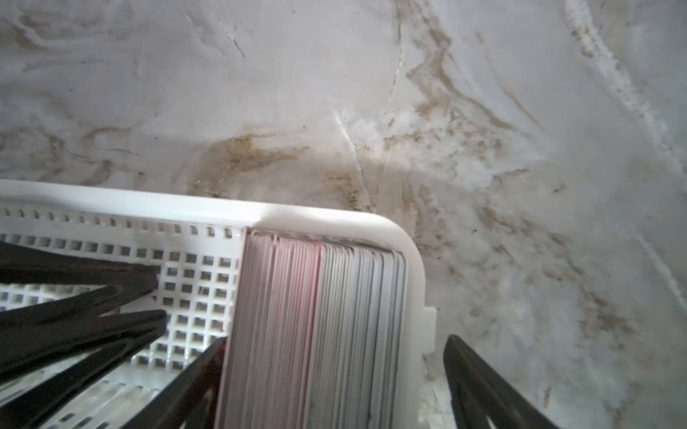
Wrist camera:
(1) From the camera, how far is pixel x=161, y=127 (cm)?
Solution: 13.7 cm from the camera.
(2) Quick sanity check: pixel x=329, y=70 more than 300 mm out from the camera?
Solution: No
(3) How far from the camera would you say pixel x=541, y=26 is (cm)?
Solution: That's 12.6 cm.
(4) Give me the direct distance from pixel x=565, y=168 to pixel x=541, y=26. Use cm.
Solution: Somewhere around 7.2 cm.
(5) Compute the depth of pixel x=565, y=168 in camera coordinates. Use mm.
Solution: Close to 120 mm.
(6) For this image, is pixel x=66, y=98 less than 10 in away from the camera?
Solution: Yes
